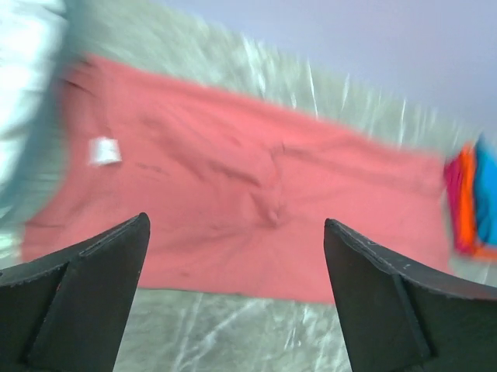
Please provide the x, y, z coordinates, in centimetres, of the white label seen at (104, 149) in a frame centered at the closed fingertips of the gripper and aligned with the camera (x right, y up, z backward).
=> [-15.9, 6.3, -20.0]
